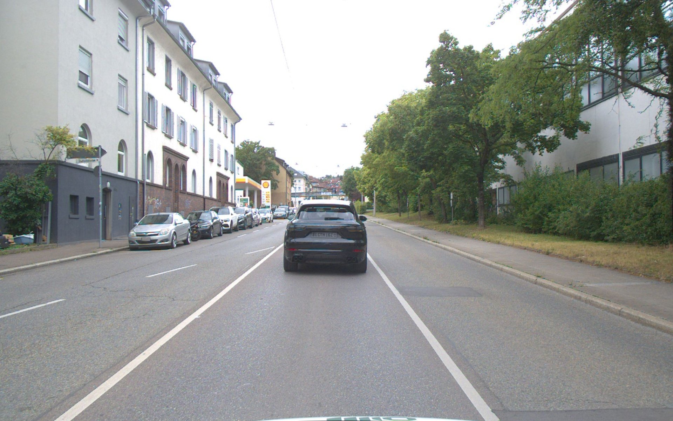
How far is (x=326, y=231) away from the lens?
12307 millimetres

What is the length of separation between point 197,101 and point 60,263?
29.1m

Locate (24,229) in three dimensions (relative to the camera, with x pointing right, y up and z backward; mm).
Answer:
(-11467, -790, -20461)

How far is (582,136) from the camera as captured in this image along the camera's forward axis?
28.3 metres

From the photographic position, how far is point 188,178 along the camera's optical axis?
41.5 metres

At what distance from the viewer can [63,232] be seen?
21846 mm

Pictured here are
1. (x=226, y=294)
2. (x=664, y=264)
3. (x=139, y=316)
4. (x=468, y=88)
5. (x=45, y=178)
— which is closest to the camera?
(x=139, y=316)

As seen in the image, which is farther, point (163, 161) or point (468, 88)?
point (163, 161)

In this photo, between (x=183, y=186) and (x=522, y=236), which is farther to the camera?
(x=183, y=186)

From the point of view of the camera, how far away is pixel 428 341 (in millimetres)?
6556

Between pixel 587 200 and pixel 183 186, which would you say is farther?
pixel 183 186

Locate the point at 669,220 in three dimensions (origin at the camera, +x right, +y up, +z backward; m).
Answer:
(8.90, -0.34, -15.39)

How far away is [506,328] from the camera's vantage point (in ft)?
24.1

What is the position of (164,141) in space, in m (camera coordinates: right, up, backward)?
(-11.12, 3.91, -35.46)

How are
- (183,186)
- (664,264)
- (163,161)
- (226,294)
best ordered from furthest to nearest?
(183,186) → (163,161) → (664,264) → (226,294)

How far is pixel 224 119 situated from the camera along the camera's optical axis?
181 feet

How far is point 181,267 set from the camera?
14725mm

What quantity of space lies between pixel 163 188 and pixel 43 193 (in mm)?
14829

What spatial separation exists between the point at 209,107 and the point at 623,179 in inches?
1408

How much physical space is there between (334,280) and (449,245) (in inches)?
408

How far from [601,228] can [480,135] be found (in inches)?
515

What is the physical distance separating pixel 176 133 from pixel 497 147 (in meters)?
21.2

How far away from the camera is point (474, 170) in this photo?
28080 mm
